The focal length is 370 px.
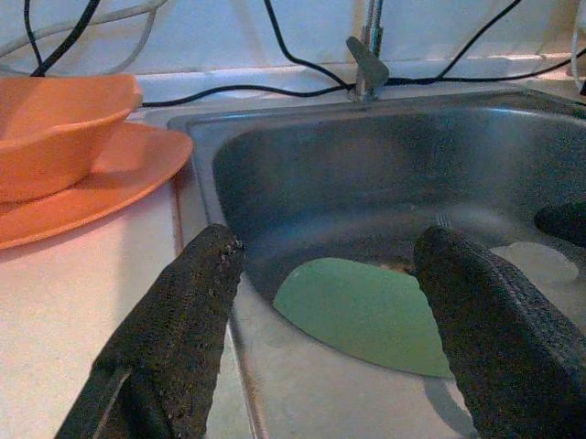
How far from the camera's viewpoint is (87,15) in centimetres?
34.3

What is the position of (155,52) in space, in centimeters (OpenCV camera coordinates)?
(-17.0, -20.3, 44.3)

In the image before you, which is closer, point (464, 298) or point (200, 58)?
point (464, 298)

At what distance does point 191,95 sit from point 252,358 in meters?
0.41

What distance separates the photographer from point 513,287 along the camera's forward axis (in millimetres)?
69

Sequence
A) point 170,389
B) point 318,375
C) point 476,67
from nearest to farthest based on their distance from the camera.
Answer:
1. point 170,389
2. point 318,375
3. point 476,67

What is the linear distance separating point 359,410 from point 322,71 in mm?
440

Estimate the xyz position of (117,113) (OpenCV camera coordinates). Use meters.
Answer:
(-0.122, -0.073, 0.250)

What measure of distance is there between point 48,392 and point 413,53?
589 millimetres

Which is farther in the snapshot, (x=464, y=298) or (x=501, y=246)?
(x=501, y=246)

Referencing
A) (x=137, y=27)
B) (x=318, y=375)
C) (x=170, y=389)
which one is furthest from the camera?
(x=137, y=27)

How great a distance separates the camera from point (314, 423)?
0.433 ft

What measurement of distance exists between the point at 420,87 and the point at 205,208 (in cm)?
42.9

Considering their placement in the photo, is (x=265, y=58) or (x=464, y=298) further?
(x=265, y=58)

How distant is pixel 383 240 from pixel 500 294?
18.82 inches

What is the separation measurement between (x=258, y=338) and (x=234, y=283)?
7.2cm

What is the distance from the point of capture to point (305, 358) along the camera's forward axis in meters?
0.16

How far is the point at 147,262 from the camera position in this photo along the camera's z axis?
21.2 cm

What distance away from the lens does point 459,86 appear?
57.2 centimetres

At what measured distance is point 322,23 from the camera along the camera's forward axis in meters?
0.48

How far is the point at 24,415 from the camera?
5.40 inches

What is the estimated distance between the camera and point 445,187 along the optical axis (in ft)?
1.83

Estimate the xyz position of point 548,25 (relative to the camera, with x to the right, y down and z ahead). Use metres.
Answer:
(0.410, -0.319, 0.598)
